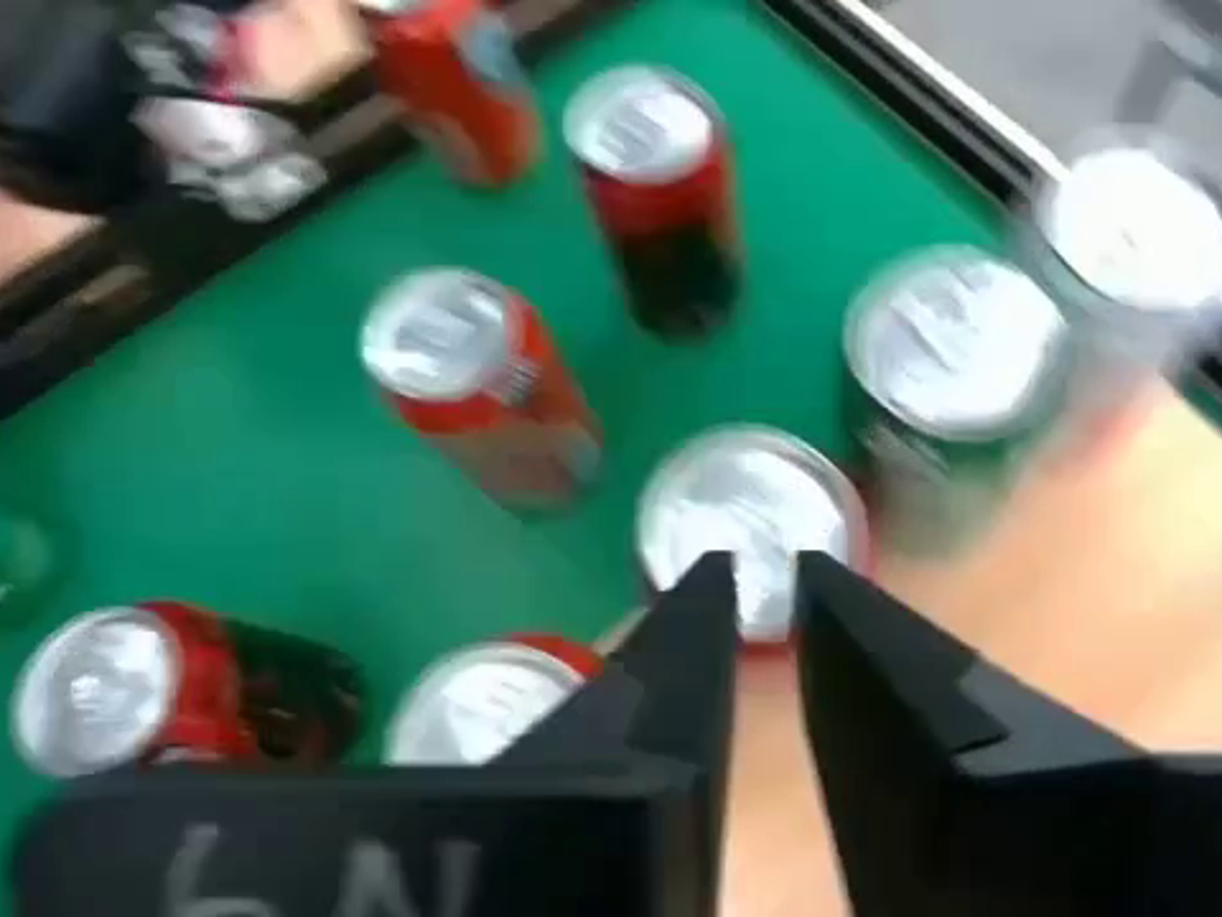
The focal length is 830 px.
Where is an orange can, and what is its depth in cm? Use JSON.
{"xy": [441, 39], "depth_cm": 37.9}
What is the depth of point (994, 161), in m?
0.426
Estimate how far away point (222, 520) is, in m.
0.426
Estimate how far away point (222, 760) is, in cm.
28.5
